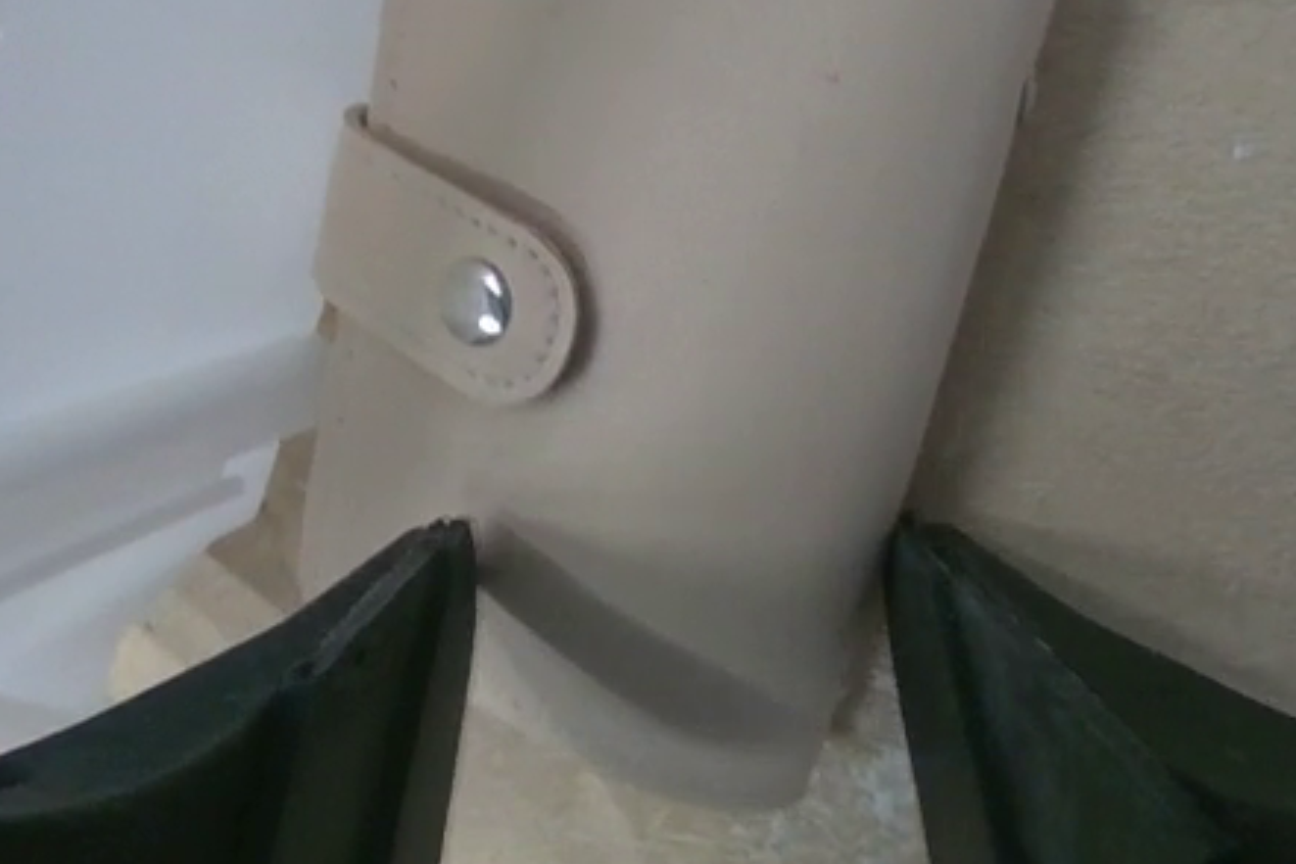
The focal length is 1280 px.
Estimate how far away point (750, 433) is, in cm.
13.6
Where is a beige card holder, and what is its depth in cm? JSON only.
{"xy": [674, 145], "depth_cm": 13.3}
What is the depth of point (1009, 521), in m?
0.151
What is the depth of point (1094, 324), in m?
0.143
